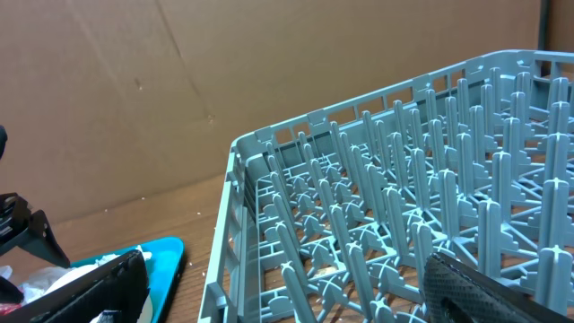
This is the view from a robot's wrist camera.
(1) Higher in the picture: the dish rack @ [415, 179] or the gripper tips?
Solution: The dish rack @ [415, 179].
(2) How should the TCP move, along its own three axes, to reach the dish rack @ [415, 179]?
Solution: 14.7 cm to the right, 8.5 cm down and 21.9 cm forward.
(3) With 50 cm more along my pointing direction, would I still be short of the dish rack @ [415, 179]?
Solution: No.
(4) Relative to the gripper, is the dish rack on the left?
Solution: No.
